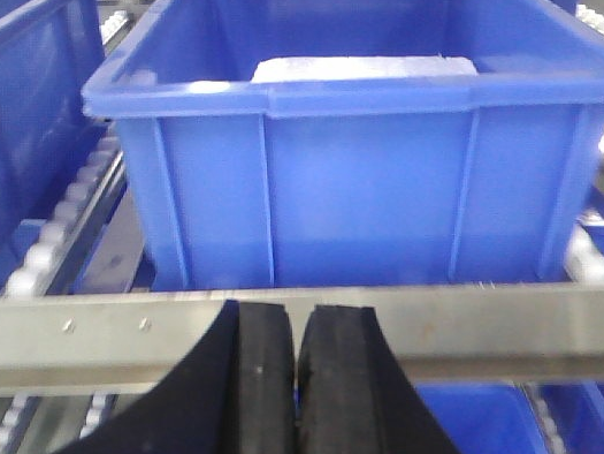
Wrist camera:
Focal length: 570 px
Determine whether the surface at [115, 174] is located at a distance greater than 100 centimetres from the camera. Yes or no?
no

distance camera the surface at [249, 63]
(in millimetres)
796

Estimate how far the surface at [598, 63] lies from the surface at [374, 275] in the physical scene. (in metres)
0.216

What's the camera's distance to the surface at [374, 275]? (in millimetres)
444

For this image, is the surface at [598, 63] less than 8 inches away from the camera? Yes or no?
no

